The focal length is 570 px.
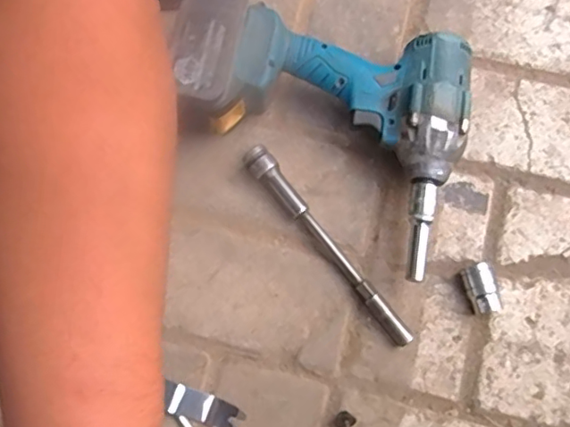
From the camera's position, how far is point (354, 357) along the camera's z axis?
18.13 inches

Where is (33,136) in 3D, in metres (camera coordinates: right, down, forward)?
(-0.077, -0.024, 0.176)

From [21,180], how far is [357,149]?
13.91 inches

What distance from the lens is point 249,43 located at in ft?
1.499

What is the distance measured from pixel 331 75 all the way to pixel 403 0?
13.0 cm

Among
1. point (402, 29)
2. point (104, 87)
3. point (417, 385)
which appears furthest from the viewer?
point (402, 29)

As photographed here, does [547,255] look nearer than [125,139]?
No

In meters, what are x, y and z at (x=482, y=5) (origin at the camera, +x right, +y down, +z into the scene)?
(0.183, -0.192, 0.529)

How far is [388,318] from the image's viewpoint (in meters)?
0.452

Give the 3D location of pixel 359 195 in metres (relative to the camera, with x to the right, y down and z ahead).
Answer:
(0.064, -0.016, 0.488)

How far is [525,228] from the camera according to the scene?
18.86 inches

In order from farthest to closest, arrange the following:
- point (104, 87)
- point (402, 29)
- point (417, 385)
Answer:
1. point (402, 29)
2. point (417, 385)
3. point (104, 87)

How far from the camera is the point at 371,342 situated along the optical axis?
0.461 meters

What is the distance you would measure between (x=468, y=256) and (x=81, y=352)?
36.5cm

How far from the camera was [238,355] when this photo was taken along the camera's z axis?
18.10 inches

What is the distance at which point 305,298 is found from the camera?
18.42 inches

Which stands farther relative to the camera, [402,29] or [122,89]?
[402,29]

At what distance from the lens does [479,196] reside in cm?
48.7

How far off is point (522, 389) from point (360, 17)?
0.349 metres

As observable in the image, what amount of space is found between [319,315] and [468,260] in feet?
0.436

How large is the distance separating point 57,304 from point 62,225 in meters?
0.026

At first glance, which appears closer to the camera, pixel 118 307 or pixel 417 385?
pixel 118 307

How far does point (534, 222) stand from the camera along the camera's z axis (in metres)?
0.480
